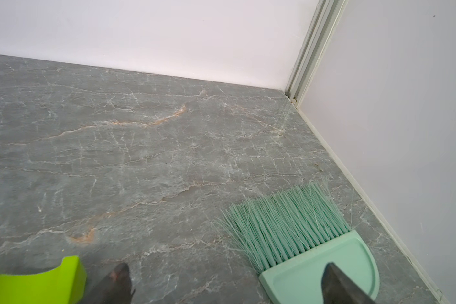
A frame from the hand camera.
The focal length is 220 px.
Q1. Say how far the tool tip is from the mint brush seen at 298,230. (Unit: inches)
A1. 5.5

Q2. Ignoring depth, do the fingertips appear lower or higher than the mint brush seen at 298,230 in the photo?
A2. lower

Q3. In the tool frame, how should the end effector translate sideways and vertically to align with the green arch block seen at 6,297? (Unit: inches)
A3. 5.0 to the left / 1.5 down

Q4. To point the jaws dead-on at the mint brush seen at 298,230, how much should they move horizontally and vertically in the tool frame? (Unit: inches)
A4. 2.8 to the right / 2.7 down

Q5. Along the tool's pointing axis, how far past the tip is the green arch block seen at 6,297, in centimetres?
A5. 1.5

